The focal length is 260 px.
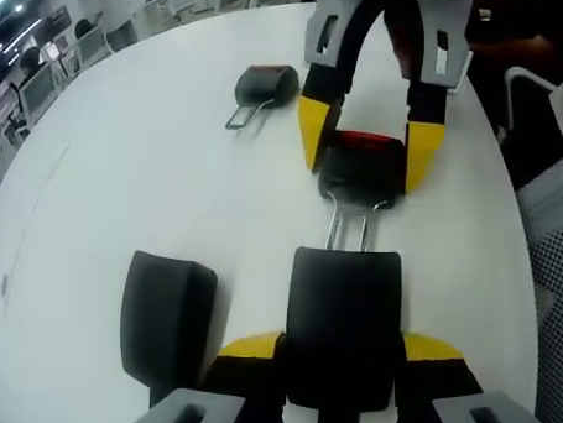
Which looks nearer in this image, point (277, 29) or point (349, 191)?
point (349, 191)

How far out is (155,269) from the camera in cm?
13.5

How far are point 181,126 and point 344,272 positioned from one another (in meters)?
0.217

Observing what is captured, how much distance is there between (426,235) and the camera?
0.460 ft

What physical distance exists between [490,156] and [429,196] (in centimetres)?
7.8

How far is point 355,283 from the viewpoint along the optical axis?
0.335 feet

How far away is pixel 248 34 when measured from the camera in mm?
361

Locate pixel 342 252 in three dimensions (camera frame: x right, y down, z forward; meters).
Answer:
(0.026, 0.018, 0.111)

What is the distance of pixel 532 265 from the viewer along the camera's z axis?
0.123 metres

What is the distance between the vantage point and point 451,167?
0.528ft

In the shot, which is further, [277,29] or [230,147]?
[277,29]

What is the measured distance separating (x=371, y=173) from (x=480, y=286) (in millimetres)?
95

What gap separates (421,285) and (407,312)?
0.058 feet

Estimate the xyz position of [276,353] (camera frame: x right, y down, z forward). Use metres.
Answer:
(-0.004, 0.052, 0.088)

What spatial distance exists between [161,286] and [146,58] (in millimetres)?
501

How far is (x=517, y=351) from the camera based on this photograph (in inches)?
3.46

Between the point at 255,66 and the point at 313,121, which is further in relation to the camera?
the point at 255,66

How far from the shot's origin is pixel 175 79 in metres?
0.310

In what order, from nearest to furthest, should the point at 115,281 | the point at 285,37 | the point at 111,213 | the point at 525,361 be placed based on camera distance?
the point at 525,361 < the point at 115,281 < the point at 111,213 < the point at 285,37

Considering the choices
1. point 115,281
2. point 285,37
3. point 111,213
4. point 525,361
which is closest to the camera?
point 525,361

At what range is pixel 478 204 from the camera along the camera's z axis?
5.57 inches

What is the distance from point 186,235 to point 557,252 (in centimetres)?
26.4

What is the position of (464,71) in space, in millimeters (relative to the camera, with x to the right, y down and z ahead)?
(98, -80, 104)
